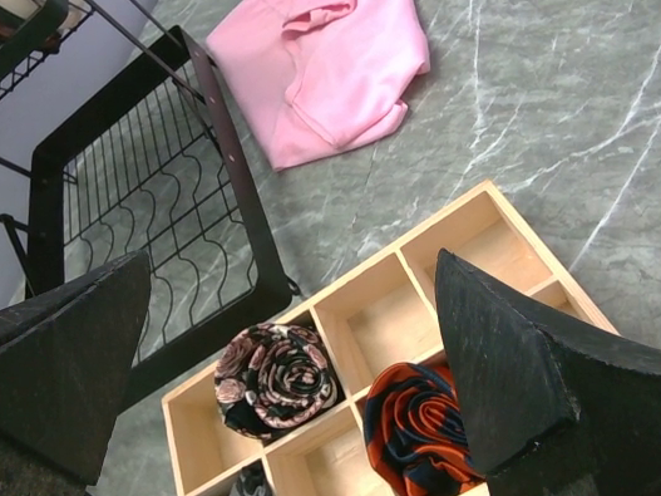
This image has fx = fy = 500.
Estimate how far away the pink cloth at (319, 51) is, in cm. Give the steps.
Physical span: about 22.6 cm
Opposite edges: (234, 97), (413, 2)
Span in the image = sqrt((413 - 234)^2 + (97 - 2)^2) = 203 px
Distance = focal length * physical span / span in the image = 500 * 22.6 / 203 = 55.7 cm
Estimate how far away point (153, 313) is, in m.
0.49
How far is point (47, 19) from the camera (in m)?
0.37
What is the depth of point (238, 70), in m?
0.60
